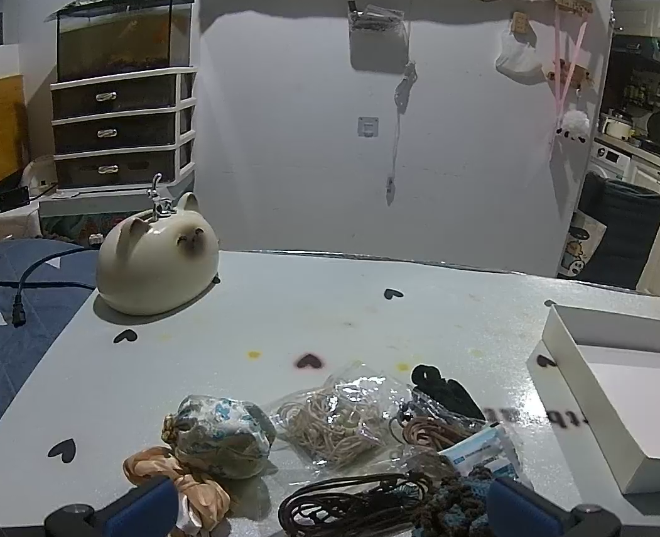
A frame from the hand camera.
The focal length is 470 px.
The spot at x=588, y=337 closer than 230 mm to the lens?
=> No.
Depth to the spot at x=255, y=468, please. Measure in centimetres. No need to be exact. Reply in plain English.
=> From where the picture was taken, the spot at x=255, y=468 is about 32 cm away.
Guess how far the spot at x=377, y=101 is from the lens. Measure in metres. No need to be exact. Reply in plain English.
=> The spot at x=377, y=101 sits 1.22 m from the camera.
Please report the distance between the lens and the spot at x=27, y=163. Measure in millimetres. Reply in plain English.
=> The distance between the lens and the spot at x=27, y=163 is 1212 mm.
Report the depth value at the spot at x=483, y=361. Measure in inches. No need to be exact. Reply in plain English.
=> The spot at x=483, y=361 has a depth from the camera of 20 in.
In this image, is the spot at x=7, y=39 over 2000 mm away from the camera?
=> No.
